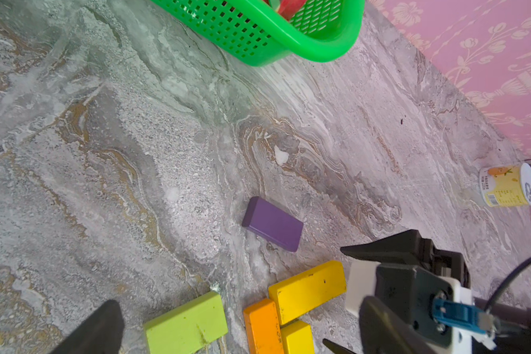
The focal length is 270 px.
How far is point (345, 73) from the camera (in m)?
0.38
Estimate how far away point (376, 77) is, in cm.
41.4
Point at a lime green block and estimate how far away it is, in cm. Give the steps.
Location: (186, 331)
Edges: (174, 308), (195, 351)
Apparent span = √((195 - 174)² + (351 - 308)²) = 48 px
Real span ≈ 3.4 cm
Depth = focal length × real span / apparent span = 270 × 3.4 / 48 = 19.1 cm
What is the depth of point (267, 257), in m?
0.27
